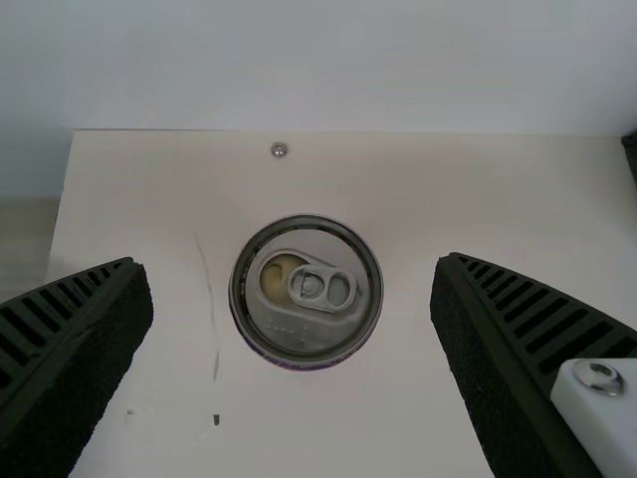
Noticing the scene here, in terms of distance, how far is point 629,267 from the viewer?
31.0 cm

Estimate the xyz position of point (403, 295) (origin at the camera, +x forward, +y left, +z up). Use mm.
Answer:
(290, -63, -47)

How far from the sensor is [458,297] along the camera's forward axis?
0.324 ft

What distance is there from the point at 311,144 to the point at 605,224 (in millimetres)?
255

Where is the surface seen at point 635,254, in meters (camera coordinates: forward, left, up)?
(0.314, -0.259, -0.018)

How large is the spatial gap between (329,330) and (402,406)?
0.168 metres

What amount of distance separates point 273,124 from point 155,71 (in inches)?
3.79

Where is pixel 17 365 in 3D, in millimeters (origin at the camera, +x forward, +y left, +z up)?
(72, 57, -25)

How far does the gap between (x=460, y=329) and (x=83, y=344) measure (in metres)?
0.086

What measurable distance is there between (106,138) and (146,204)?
0.069 m

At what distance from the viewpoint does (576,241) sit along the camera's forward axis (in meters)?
0.314

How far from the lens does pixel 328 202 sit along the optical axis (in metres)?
0.309

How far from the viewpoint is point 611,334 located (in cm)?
7.6

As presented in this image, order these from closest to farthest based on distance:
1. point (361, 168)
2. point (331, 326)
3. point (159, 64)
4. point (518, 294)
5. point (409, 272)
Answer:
point (518, 294) → point (331, 326) → point (159, 64) → point (409, 272) → point (361, 168)

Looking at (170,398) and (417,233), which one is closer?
(170,398)

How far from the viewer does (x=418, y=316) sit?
0.286 m

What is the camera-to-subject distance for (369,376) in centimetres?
27.0

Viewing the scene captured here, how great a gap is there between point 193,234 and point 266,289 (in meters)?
0.178

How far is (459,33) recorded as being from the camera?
237mm

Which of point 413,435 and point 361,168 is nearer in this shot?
point 413,435

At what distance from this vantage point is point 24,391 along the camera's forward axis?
0.068 metres

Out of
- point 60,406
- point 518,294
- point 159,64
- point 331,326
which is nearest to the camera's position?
point 60,406

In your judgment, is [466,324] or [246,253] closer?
[466,324]
